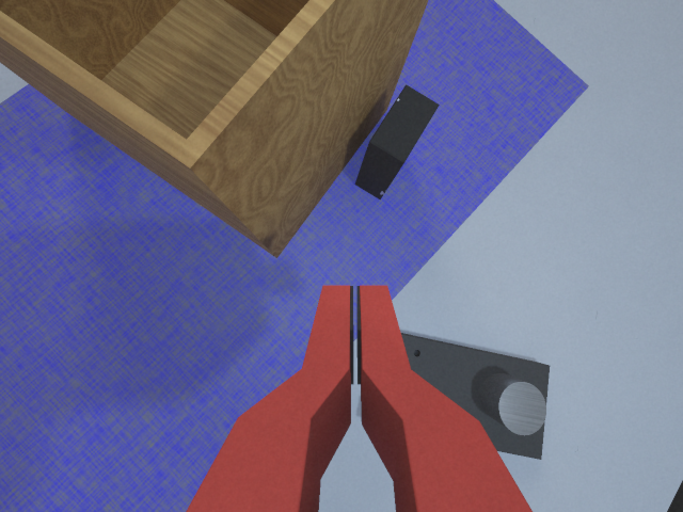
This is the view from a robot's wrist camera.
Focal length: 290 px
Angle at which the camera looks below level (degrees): 80
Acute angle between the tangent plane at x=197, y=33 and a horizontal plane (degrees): 0
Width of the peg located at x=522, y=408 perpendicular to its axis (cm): 3.0
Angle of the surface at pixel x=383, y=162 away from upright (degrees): 0
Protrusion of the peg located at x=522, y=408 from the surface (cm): 2.0
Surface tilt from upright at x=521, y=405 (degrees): 90
